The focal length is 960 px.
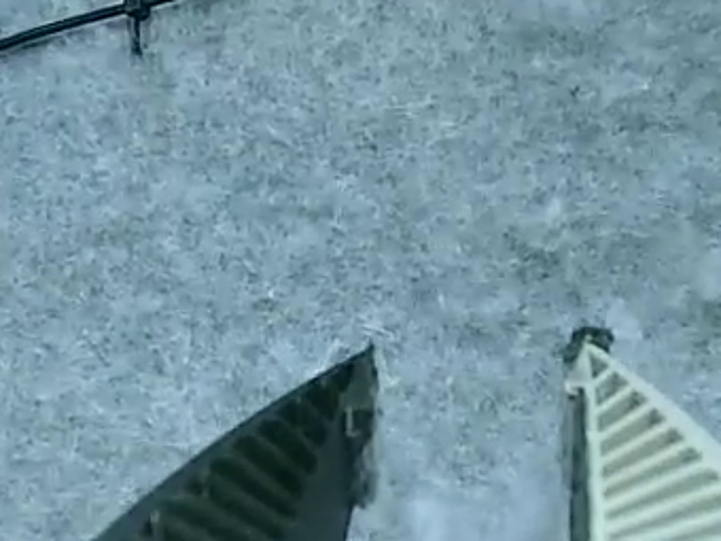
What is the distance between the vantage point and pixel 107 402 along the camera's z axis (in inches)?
8.77

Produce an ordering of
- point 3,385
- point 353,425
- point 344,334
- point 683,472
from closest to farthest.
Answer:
point 683,472 → point 353,425 → point 344,334 → point 3,385

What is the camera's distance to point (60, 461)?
0.228 m

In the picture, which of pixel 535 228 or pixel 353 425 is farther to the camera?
pixel 535 228

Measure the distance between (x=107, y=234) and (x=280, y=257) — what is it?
0.135ft

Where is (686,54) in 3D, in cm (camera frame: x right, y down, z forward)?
(6.4, -4.2, 18.4)

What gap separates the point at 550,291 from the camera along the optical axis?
19.6 cm

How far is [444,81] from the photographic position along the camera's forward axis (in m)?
0.196

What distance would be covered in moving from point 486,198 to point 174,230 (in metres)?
0.070

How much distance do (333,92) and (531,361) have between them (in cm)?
7.0

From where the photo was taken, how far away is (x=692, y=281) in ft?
0.622

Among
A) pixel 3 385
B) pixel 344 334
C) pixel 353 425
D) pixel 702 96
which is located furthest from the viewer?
pixel 3 385

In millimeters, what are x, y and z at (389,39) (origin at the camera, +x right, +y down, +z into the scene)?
(6, -48, 197)

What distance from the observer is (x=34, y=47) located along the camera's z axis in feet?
0.708

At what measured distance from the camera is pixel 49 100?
0.711 feet

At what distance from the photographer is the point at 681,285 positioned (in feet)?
0.624

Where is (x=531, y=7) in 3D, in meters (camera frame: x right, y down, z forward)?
(0.034, -0.053, 0.189)

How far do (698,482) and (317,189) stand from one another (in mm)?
121

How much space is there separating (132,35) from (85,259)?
51 mm

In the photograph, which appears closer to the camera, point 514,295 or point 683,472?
point 683,472

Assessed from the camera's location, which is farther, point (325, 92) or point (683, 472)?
point (325, 92)

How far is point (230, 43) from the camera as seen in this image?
8.07 inches

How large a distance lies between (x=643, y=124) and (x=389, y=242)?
0.057 m
